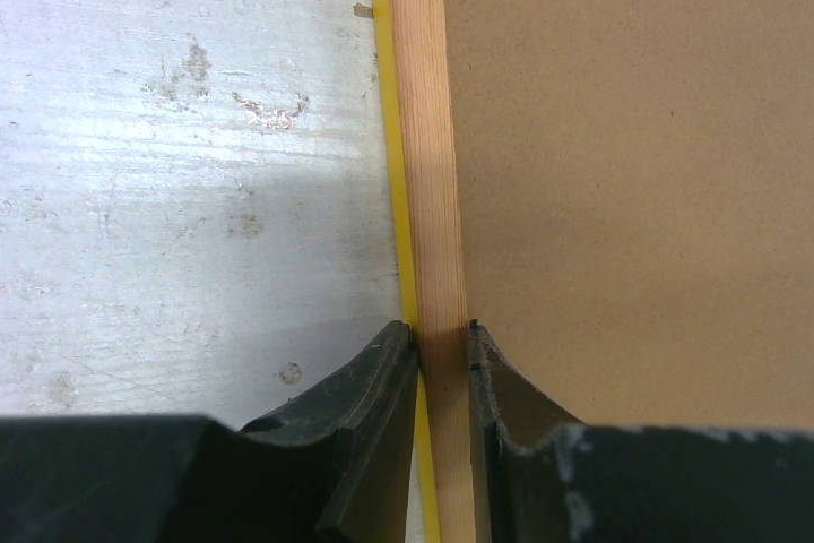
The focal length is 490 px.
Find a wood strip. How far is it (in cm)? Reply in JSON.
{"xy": [424, 104], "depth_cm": 13.5}
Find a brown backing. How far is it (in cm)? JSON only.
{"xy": [696, 141], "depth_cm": 17.5}
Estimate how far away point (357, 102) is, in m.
0.143
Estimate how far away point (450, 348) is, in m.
0.147
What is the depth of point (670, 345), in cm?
18.5
